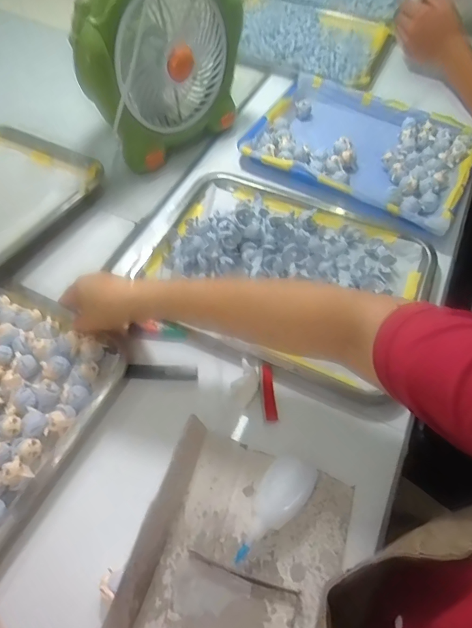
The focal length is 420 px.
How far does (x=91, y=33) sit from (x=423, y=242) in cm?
48.4

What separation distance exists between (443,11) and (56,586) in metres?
0.958

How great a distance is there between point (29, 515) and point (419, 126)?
29.80 inches

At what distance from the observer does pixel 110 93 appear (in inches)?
20.80

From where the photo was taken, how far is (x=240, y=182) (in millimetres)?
617

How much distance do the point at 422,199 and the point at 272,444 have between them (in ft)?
1.360

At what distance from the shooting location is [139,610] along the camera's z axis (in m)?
0.346

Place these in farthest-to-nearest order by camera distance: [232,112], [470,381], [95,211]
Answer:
[232,112] → [95,211] → [470,381]

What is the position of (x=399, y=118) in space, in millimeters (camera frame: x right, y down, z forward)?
(276, -330, 701)

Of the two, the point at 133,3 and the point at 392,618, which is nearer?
the point at 392,618

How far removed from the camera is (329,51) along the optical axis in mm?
810

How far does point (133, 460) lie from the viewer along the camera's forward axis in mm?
442

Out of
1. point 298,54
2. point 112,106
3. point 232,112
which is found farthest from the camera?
point 298,54

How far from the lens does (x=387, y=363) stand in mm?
312

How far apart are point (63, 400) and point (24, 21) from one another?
830mm

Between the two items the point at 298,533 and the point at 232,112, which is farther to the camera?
the point at 232,112

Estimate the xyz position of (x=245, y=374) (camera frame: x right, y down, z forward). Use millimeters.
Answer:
(11, 68, 460)

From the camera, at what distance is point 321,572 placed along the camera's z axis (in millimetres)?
368

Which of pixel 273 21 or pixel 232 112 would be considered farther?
pixel 273 21

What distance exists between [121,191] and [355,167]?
36.0 cm

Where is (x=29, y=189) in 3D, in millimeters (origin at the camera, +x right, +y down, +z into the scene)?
(-295, -178, 595)

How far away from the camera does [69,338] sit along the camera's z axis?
45.8cm

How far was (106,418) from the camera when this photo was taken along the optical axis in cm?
43.5
